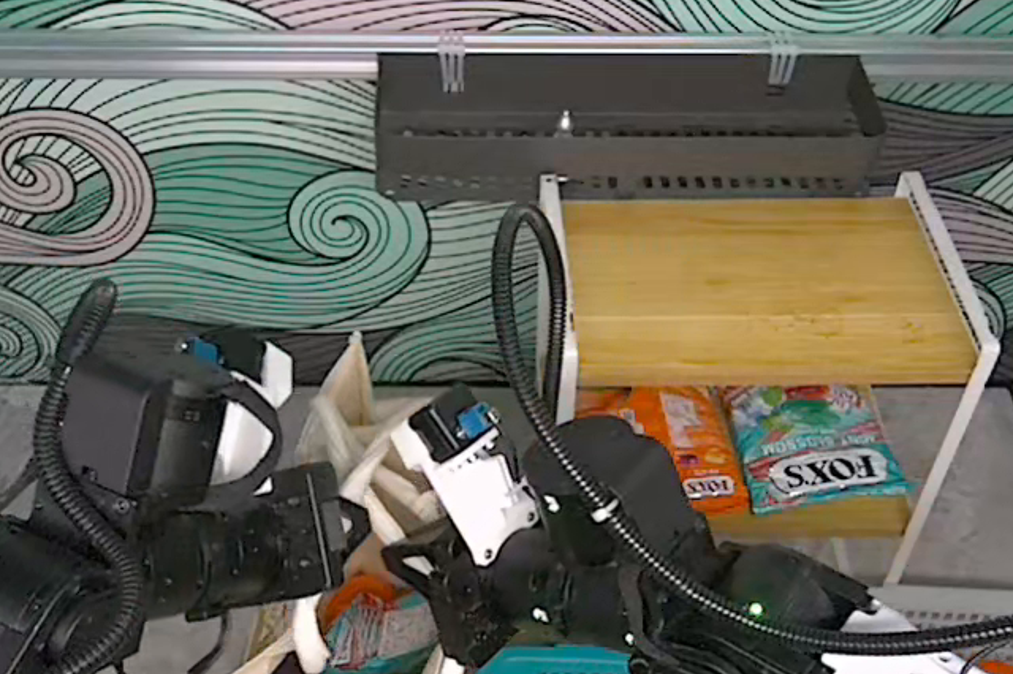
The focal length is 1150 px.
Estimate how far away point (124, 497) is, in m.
0.476
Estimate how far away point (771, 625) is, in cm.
51.5
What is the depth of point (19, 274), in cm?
116.6
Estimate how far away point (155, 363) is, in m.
0.501
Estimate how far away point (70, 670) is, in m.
0.425
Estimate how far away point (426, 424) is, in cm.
60.7
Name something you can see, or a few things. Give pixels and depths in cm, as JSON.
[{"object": "teal Fox's candy bag", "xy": [803, 443], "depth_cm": 93.0}]
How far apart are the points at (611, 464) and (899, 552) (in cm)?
49.0
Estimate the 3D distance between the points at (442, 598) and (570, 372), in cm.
21.9
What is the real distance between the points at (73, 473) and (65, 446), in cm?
1.2
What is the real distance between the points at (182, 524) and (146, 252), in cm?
68.8
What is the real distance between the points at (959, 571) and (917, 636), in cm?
63.7
